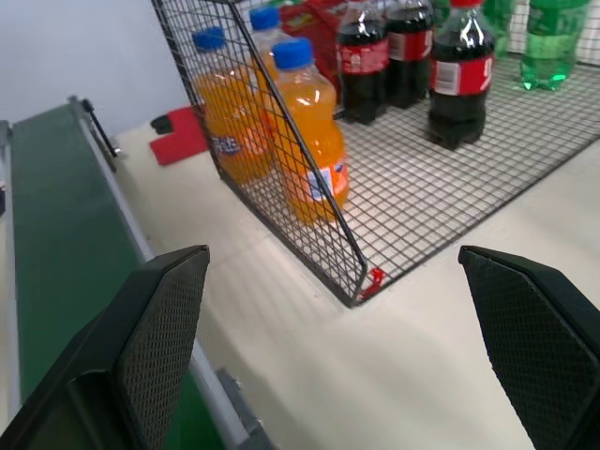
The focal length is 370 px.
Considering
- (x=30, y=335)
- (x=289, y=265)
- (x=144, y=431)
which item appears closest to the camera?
(x=144, y=431)

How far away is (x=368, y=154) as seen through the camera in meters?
0.423

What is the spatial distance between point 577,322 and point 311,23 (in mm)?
484

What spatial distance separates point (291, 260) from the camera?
328 mm

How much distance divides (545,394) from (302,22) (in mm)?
490

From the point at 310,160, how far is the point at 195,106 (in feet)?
0.571

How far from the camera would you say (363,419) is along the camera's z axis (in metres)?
0.221

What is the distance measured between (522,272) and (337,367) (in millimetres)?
192

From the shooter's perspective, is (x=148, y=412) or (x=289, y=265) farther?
(x=289, y=265)

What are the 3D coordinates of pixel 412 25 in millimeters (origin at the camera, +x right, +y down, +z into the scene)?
(120, -217, 398)

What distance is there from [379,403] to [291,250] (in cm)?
15.1

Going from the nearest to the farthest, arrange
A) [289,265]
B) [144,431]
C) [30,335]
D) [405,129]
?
[144,431], [30,335], [289,265], [405,129]

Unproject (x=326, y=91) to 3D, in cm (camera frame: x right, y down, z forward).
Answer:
(2.0, -10.4, 28.6)

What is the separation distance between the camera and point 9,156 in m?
0.420

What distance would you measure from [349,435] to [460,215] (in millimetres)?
211

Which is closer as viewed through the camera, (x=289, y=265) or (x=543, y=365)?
(x=543, y=365)

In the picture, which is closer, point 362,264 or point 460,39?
point 362,264

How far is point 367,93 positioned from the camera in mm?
441

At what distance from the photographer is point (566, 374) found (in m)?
0.062

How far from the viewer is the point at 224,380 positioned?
178 millimetres

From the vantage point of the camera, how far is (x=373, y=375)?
0.786ft

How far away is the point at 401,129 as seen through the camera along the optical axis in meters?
0.451

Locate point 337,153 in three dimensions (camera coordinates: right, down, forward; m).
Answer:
(0.030, -0.061, 0.314)
